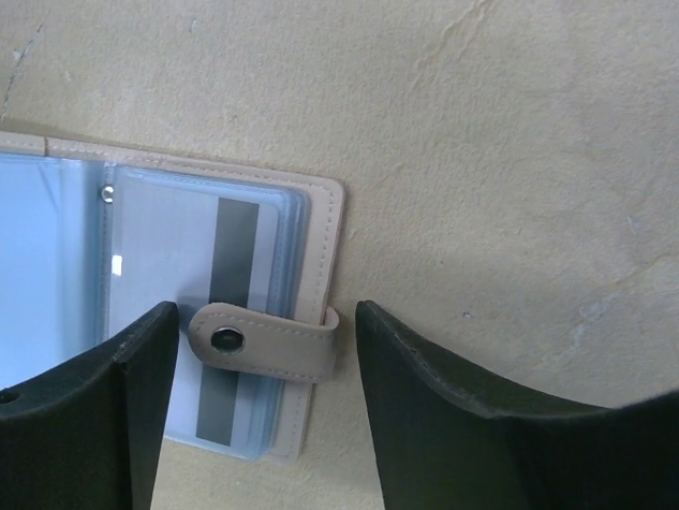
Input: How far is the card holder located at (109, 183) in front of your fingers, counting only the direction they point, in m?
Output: 0.037 m
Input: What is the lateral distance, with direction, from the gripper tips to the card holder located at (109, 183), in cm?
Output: Left: 5.3 cm
